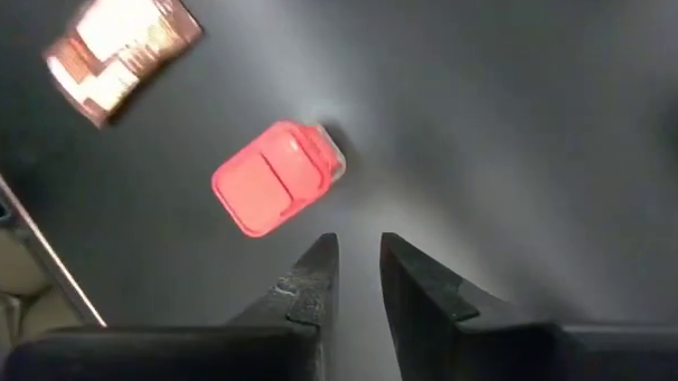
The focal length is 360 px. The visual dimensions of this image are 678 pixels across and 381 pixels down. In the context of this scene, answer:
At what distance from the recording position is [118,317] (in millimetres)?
343

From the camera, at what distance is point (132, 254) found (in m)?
0.329

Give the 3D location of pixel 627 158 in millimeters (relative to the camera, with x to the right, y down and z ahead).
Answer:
(199, -22, 253)

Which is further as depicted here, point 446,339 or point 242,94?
point 242,94

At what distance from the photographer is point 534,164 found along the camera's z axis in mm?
263

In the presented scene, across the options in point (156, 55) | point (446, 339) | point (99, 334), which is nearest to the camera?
point (99, 334)

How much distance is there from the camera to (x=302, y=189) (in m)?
0.211

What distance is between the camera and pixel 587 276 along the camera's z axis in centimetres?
27.0

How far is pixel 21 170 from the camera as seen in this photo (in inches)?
13.07

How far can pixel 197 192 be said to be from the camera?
0.309 metres

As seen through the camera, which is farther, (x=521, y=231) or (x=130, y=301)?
(x=130, y=301)

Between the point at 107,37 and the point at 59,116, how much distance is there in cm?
9.2

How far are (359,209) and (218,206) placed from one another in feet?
0.394

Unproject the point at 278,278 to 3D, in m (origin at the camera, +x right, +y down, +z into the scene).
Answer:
(-0.052, 0.075, 0.310)

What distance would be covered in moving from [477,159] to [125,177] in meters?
0.294

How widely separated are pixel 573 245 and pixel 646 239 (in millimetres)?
47

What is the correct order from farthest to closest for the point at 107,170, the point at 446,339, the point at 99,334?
the point at 107,170 > the point at 446,339 > the point at 99,334

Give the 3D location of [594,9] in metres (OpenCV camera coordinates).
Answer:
(0.170, -0.120, 0.242)

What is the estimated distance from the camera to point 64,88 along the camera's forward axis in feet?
0.965

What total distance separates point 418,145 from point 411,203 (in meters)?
0.045

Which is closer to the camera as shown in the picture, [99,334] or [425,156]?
[99,334]

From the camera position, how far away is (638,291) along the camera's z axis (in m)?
0.266

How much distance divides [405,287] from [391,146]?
20.5 centimetres
